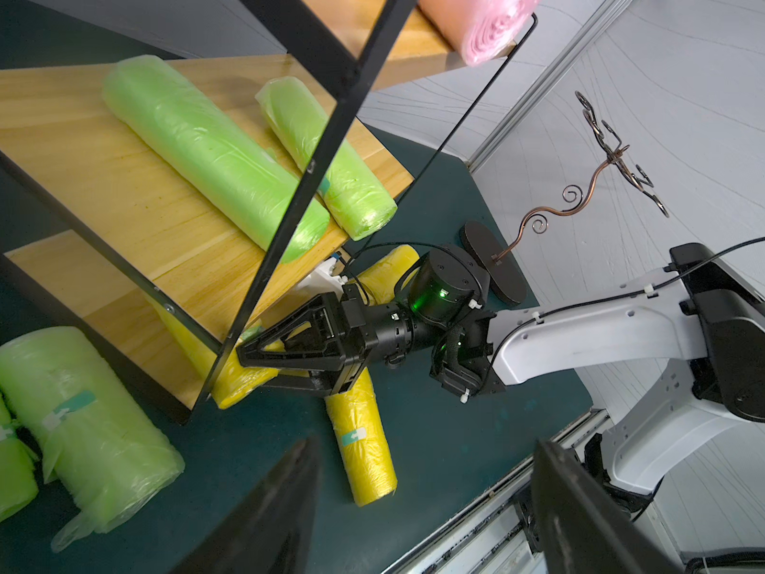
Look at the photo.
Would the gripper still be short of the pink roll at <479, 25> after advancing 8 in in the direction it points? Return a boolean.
false
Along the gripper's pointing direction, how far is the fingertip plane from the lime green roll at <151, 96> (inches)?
6 in
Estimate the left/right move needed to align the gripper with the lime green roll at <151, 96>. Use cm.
left by 17 cm
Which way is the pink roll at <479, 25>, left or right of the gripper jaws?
right
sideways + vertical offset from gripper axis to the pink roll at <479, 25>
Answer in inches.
right by 1 in and up by 5 in
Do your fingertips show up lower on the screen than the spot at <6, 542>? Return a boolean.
false
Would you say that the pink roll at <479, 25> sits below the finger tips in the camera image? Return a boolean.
false
